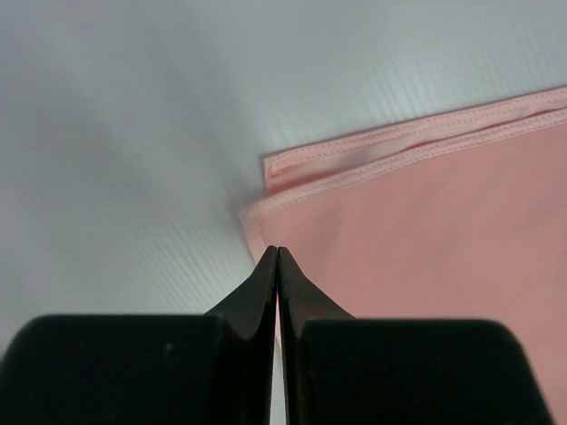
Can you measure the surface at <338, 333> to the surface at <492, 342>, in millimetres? about 14 mm
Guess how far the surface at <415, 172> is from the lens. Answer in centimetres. about 19.2 cm
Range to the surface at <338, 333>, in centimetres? about 3.3 cm
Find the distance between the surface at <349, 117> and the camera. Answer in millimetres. about 179 mm
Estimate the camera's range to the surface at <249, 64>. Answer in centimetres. about 16.6 cm
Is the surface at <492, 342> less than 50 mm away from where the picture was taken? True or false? true
